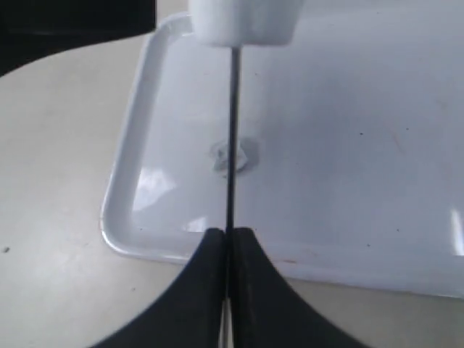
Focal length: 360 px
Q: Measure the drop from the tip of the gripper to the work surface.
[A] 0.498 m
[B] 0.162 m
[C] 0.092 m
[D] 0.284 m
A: C
